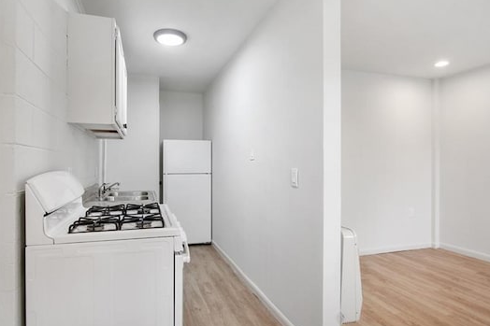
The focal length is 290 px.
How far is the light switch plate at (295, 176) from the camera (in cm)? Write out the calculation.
Opposite edges: (294, 167), (295, 187)
Real size ≈ 13.7 cm
Apparent size = √((295 − 294)² + (187 − 167)²) = 20 px
Depth = focal length × real size / apparent size = 290 × 13.7 / 20 = 198.7 cm
